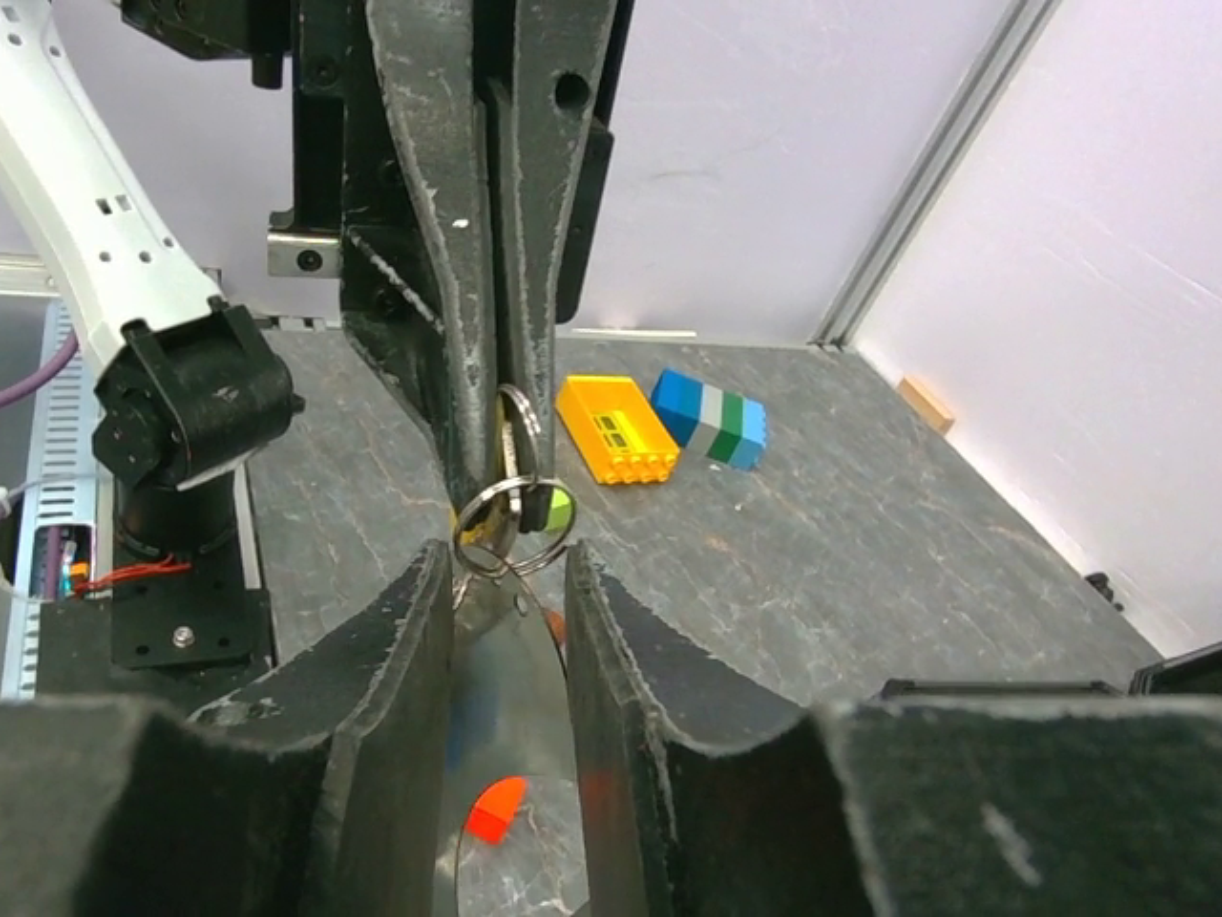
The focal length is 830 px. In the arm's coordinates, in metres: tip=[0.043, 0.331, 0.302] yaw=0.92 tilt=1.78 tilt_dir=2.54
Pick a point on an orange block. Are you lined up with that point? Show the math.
Orange block: at (495, 826)
Going straight down, the gripper lands at: (508, 553)
Error right in the image ≈ 0.064 m
Error up in the image ≈ 0.097 m (measured parallel to the ground, though from here the point appears below the landing spot)
Image right, in the arm's axes = (cos(yaw), sin(yaw)) = (cos(0.92), sin(0.92)) = (0.606, 0.796)
Image up, in the arm's axes = (-sin(yaw), cos(yaw)) = (-0.796, 0.606)
Move = error right · image right + error up · image up = 0.064 · (0.606, 0.796) + 0.097 · (-0.796, 0.606) = (-0.038, 0.110) m
Goal = tip + move = (0.043, 0.331) + (-0.038, 0.110) = (0.005, 0.441) m
Distance to move = √((-0.038)² + 0.110²) = 0.116 m
Lined up (within 0.02 m)? 0.116 ≥ 0.02, so no
